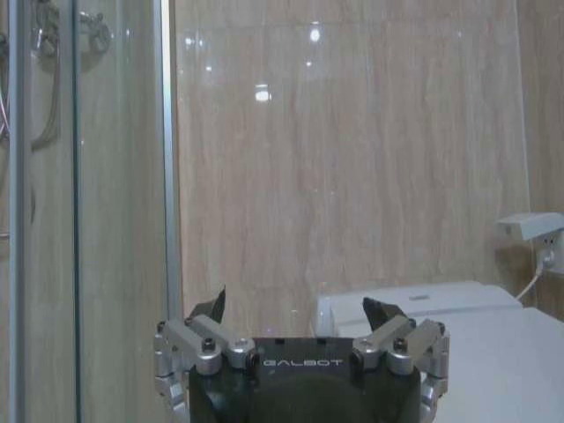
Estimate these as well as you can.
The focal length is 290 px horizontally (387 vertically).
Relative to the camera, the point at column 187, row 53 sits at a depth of 31.8 in.
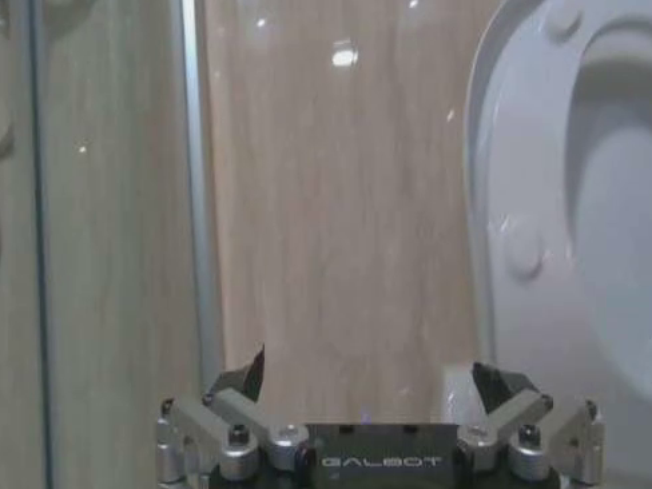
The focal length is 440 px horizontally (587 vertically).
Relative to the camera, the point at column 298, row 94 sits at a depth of 29.3 in.
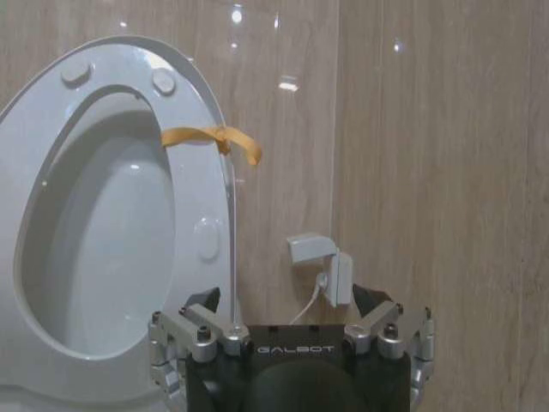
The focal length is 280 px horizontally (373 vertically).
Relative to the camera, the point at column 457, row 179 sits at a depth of 17.1 in.
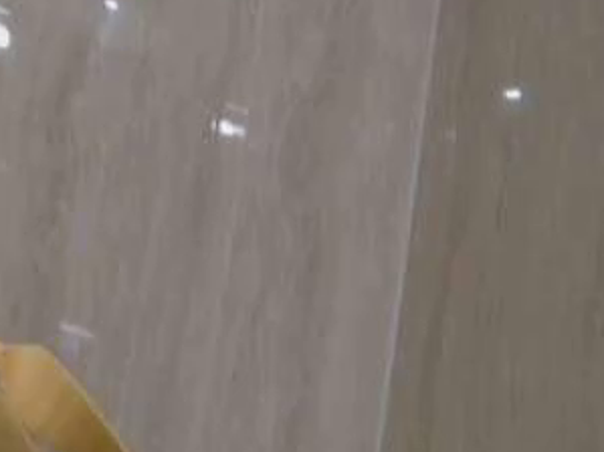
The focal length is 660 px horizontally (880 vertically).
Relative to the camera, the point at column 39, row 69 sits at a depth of 19.7 in.
